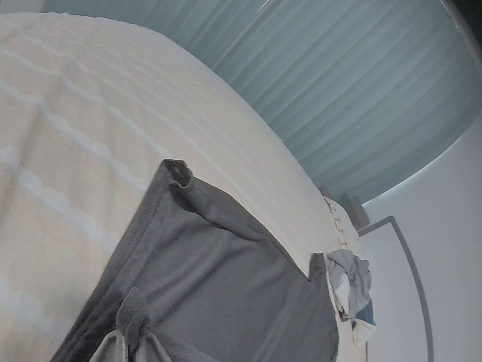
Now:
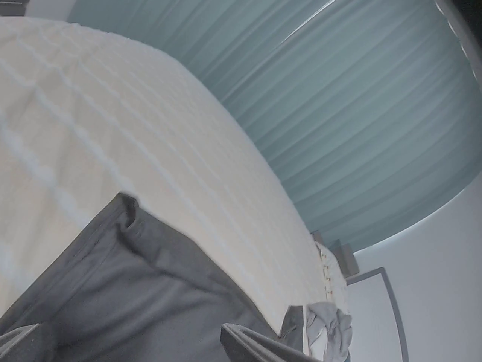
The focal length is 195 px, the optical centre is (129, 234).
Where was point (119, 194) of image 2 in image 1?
[164, 162]
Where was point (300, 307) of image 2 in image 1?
[321, 255]
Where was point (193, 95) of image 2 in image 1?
[189, 67]
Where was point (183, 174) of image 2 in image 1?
[204, 141]
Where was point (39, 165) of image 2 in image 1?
[91, 142]
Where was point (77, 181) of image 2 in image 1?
[127, 154]
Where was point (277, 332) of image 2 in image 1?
[306, 276]
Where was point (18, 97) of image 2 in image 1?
[48, 85]
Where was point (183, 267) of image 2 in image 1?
[227, 218]
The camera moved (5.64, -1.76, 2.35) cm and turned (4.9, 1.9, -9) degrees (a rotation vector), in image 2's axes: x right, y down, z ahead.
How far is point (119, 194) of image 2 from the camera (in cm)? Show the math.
Match in image 1: (164, 162)
Lens distortion: small
With the camera's turn undone = (164, 162) rotated by (-4.9, -1.9, 9) degrees = (166, 186)
Shift in x = 166 − 119 = 47 px
Pixels from centre = 166 − 129 = 37 px
Depth = (focal length × move right − pixels from centre × move ahead) / shift = (195 × 5.64 − 37 × 2.35) / 47 = (1099.8 − 86.95) / 47 = 1012.85 / 47 = 21.6 cm
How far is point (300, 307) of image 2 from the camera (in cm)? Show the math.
Match in image 1: (321, 255)
Lens distortion: too large to triangulate
Depth ≈ 37.2 cm
